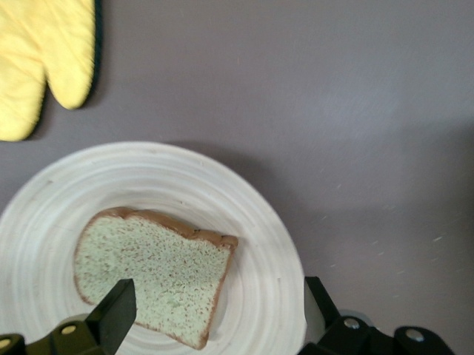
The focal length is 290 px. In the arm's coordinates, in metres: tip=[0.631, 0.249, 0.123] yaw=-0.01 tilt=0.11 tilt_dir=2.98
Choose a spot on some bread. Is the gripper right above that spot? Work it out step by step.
Bread: pixel (156, 266)
Going straight down, the gripper lands at: (236, 234)
Gap right in the image ≈ -0.077 m
Gap up in the image ≈ -0.033 m
Image right, in the arm's axes = (cos(yaw), sin(yaw)) = (cos(-0.01), sin(-0.01)) = (1.000, -0.010)
Image up, in the arm's axes = (-sin(yaw), cos(yaw)) = (0.010, 1.000)
Move = gap right × image right + gap up × image up = -0.077 × (1.000, -0.010) + (-0.033) × (0.010, 1.000) = (-0.077, -0.032) m
Target = tip + move = (0.631, 0.249) + (-0.077, -0.032) = (0.554, 0.217) m
Distance to move = √((-0.077)² + (-0.032)²) = 0.083 m
Lined up (within 0.02 m)? 0.083 ≥ 0.02, so no
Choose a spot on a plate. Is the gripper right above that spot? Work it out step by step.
Plate: pixel (258, 222)
Going straight down, the gripper lands at: (236, 234)
Gap right in the image ≈ 0.020 m
Gap up in the image ≈ 0.013 m
Image right, in the arm's axes = (cos(yaw), sin(yaw)) = (cos(-0.01), sin(-0.01)) = (1.000, -0.010)
Image up, in the arm's axes = (-sin(yaw), cos(yaw)) = (0.010, 1.000)
Move = gap right × image right + gap up × image up = 0.020 × (1.000, -0.010) + 0.013 × (0.010, 1.000) = (0.020, 0.013) m
Target = tip + move = (0.631, 0.249) + (0.020, 0.013) = (0.651, 0.262) m
Distance to move = √(0.020² + 0.013²) = 0.024 m
Lined up (within 0.02 m)? 0.024 ≥ 0.02, so no
